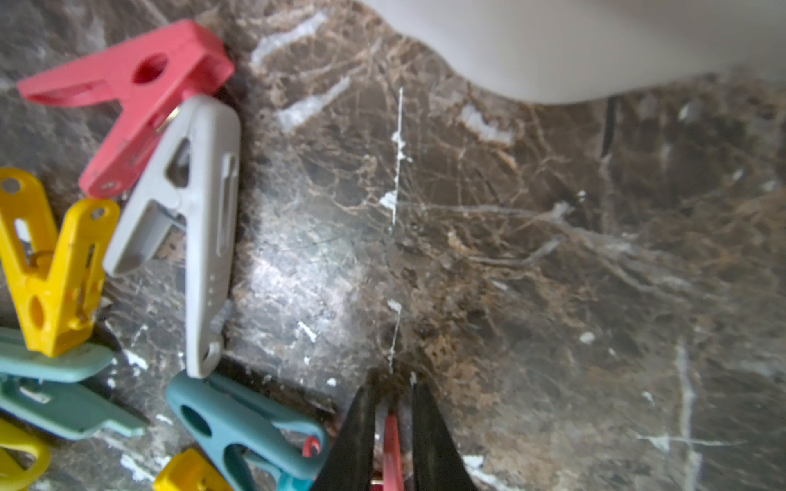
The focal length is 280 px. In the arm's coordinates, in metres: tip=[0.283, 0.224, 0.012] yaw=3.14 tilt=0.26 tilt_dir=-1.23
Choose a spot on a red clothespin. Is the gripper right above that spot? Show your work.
Red clothespin: pixel (392, 450)
Where the gripper would land: (393, 395)
Gap right in the picture ≈ 0.000 m
Gap up in the picture ≈ -0.016 m
Picture right, in the arm's axes = (cos(yaw), sin(yaw)) = (cos(3.14), sin(3.14)) = (-1.000, 0.002)
Picture up, in the arm's axes = (-sin(yaw), cos(yaw)) = (-0.002, -1.000)
Move = gap right * picture right + gap up * picture up = 0.000 * (-1.000, 0.002) + (-0.016) * (-0.002, -1.000) = (0.000, 0.016) m
Target = tip + move = (0.283, 0.224) + (0.000, 0.016) = (0.283, 0.240) m
Length of the move = sqrt(0.000^2 + 0.016^2) = 0.016 m
Lined up (within 0.02 m)? 0.016 < 0.02, so yes
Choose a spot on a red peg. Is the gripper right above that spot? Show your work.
Red peg: pixel (127, 97)
Where the gripper would land: (393, 395)
Gap right in the picture ≈ -0.068 m
Gap up in the picture ≈ 0.088 m
Picture right, in the arm's axes = (cos(yaw), sin(yaw)) = (cos(3.14), sin(3.14)) = (-1.000, 0.002)
Picture up, in the arm's axes = (-sin(yaw), cos(yaw)) = (-0.002, -1.000)
Move = gap right * picture right + gap up * picture up = -0.068 * (-1.000, 0.002) + 0.088 * (-0.002, -1.000) = (0.068, -0.088) m
Target = tip + move = (0.283, 0.224) + (0.068, -0.088) = (0.351, 0.136) m
Length of the move = sqrt(0.068^2 + (-0.088)^2) = 0.111 m
Lined up (within 0.02 m)? 0.111 >= 0.02, so no
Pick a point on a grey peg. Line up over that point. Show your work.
Grey peg: pixel (199, 221)
Where the gripper would land: (393, 395)
Gap right in the picture ≈ -0.052 m
Gap up in the picture ≈ 0.059 m
Picture right, in the arm's axes = (cos(yaw), sin(yaw)) = (cos(3.14), sin(3.14)) = (-1.000, 0.002)
Picture up, in the arm's axes = (-sin(yaw), cos(yaw)) = (-0.002, -1.000)
Move = gap right * picture right + gap up * picture up = -0.052 * (-1.000, 0.002) + 0.059 * (-0.002, -1.000) = (0.052, -0.059) m
Target = tip + move = (0.283, 0.224) + (0.052, -0.059) = (0.335, 0.165) m
Length of the move = sqrt(0.052^2 + (-0.059)^2) = 0.079 m
Lined up already (within 0.02 m)? 0.079 >= 0.02, so no
